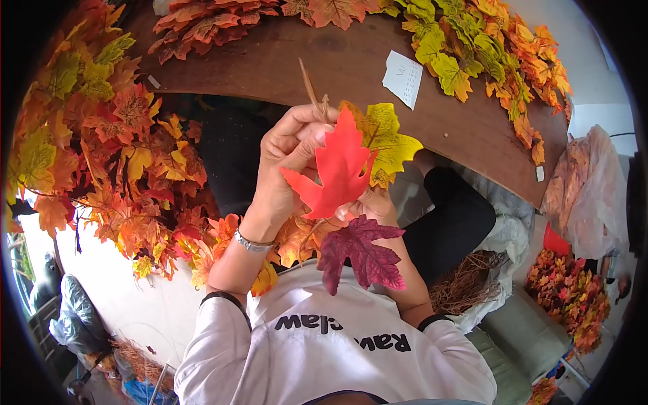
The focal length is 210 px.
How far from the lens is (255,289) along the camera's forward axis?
35.9 centimetres

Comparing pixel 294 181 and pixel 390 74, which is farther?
pixel 390 74

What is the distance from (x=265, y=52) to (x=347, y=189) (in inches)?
10.59

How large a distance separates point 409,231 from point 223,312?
0.416m

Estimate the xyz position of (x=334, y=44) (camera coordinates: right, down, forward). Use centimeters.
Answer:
(1.4, -26.2, 26.9)

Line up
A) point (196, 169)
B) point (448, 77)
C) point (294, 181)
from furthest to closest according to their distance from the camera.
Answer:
point (196, 169), point (448, 77), point (294, 181)

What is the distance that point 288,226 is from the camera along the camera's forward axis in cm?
27.5

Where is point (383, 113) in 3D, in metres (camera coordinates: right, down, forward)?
(0.054, -0.085, 0.178)

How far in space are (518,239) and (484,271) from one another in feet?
1.098

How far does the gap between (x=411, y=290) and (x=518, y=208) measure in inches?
24.67

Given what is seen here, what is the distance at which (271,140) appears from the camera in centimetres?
18.5

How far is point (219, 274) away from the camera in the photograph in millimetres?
275

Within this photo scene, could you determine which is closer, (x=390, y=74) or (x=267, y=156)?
(x=267, y=156)

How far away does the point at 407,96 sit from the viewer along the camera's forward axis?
0.955 ft

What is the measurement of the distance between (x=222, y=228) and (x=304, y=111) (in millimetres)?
210

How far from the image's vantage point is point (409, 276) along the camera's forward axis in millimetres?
317

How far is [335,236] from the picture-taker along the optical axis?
0.206m

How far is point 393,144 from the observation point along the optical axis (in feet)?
0.655

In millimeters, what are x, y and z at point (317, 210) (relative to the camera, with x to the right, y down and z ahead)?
(-7, 6, 182)

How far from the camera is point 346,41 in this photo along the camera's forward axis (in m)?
0.268

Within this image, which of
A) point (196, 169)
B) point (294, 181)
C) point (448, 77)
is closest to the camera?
point (294, 181)

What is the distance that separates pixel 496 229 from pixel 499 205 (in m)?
0.086

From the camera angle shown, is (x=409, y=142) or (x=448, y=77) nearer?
(x=409, y=142)
